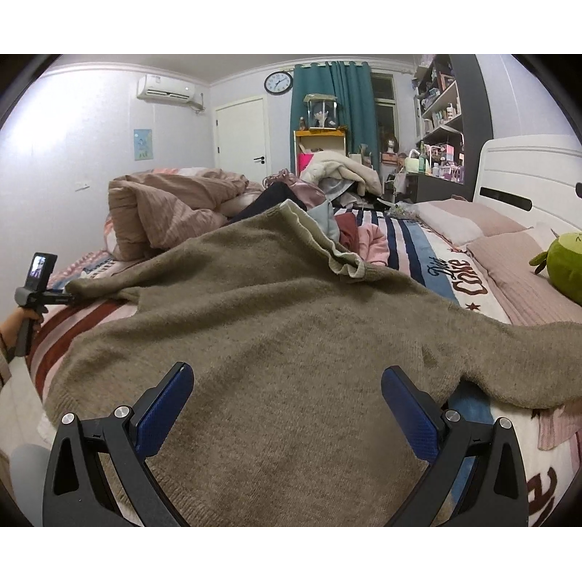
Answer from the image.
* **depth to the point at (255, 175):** 114.9 in
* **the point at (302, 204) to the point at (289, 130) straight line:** 113.7 in
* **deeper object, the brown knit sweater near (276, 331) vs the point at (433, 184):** The point at (433, 184)
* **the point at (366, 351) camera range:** 9.2 in
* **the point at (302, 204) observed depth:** 17.8 in
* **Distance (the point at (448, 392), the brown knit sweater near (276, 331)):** 8.1 in
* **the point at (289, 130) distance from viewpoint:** 94.8 in
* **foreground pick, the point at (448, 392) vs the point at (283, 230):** The point at (448, 392)
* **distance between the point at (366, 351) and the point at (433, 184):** 55.5 in
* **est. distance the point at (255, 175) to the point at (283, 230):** 123.1 in
